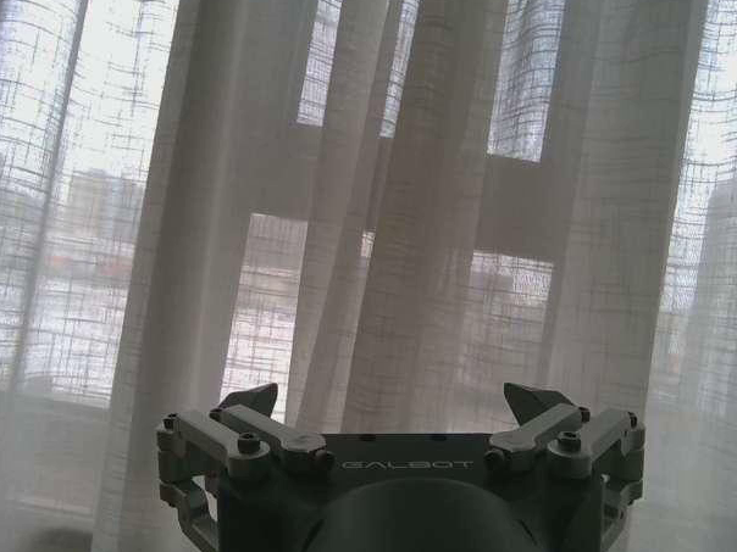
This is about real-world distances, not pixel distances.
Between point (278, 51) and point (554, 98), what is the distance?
286 millimetres

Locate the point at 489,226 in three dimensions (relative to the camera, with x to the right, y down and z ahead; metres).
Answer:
(0.117, -0.048, 0.466)

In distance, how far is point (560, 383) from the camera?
0.449 meters

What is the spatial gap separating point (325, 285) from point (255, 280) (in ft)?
0.314

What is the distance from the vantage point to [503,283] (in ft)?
1.512

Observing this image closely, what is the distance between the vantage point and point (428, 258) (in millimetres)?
458

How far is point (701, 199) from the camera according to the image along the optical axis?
0.486 meters

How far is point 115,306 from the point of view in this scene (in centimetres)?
51.8

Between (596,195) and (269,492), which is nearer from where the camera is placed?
(269,492)

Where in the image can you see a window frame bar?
(513, 202)

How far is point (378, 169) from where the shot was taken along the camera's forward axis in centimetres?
45.0

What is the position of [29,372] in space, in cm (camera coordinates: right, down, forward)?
(-33.5, 9.5, 47.2)

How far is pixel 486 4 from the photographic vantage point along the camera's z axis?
0.474m

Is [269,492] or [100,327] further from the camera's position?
[100,327]

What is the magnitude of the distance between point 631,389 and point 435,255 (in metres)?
0.219

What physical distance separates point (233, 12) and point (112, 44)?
14.9 cm

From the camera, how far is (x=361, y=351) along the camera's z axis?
0.435 meters

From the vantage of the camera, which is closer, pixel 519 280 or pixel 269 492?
pixel 269 492
